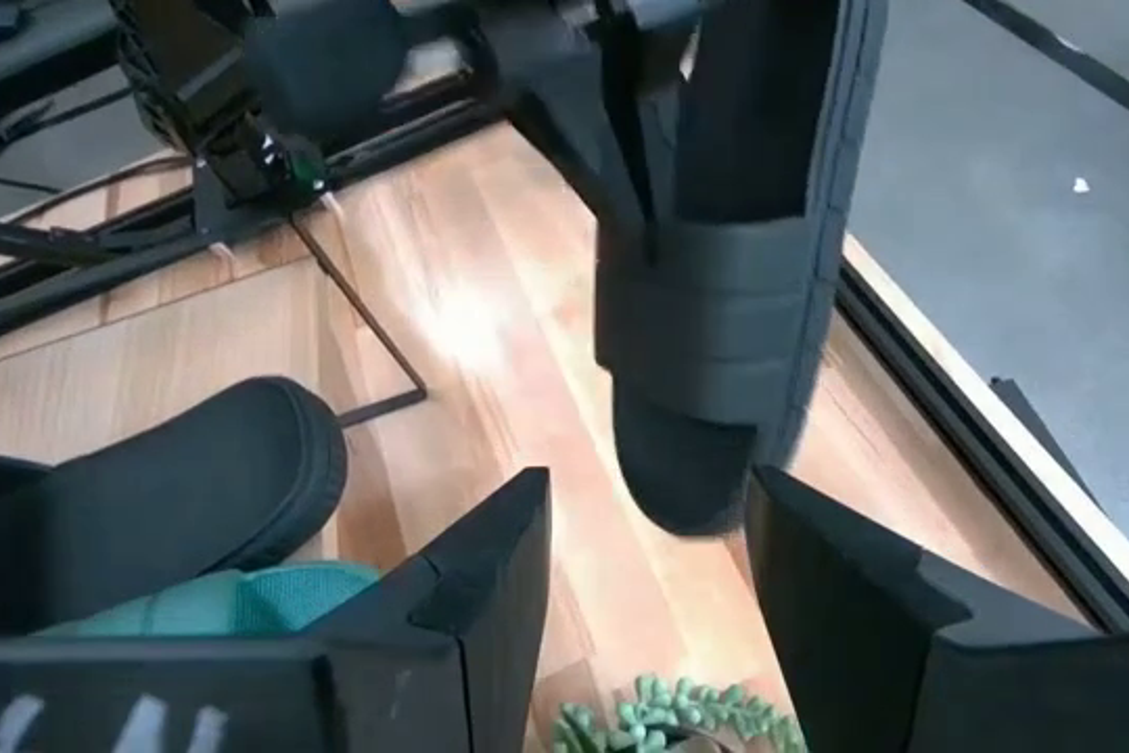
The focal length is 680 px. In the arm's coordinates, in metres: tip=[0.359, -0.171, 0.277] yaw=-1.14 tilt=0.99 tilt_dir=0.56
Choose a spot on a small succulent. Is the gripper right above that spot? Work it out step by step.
Small succulent: pixel (684, 708)
Spot straight below the gripper: (723, 740)
Error right in the image ≈ -0.017 m
Error up in the image ≈ 0.012 m
Image right, in the arm's axes = (cos(yaw), sin(yaw)) = (cos(-1.14), sin(-1.14)) = (0.418, -0.909)
Image up, in the arm's axes = (-sin(yaw), cos(yaw)) = (0.909, 0.418)
Move = error right · image right + error up · image up = -0.017 · (0.418, -0.909) + 0.012 · (0.909, 0.418) = (0.004, 0.020) m
Target = tip + move = (0.359, -0.171) + (0.004, 0.020) = (0.363, -0.151) m
Length of the move = √(0.004² + 0.020²) = 0.02040 m
Lined up (within 0.02 m)? 0.02040 ≥ 0.02, so no
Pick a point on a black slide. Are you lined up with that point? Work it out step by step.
Black slide: pixel (47, 542)
Spot straight below the gripper: (723, 740)
Error right in the image ≈ -0.252 m
Error up in the image ≈ 0.052 m
Image right, in the arm's axes = (cos(yaw), sin(yaw)) = (cos(-1.14), sin(-1.14)) = (0.418, -0.909)
Image up, in the arm's axes = (-sin(yaw), cos(yaw)) = (0.909, 0.418)
Move = error right · image right + error up · image up = -0.252 · (0.418, -0.909) + 0.052 · (0.909, 0.418) = (-0.058, 0.251) m
Target = tip + move = (0.359, -0.171) + (-0.058, 0.251) = (0.301, 0.080) m
Length of the move = √((-0.058)² + 0.251²) = 0.258 m
Lined up (within 0.02 m)? 0.258 ≥ 0.02, so no
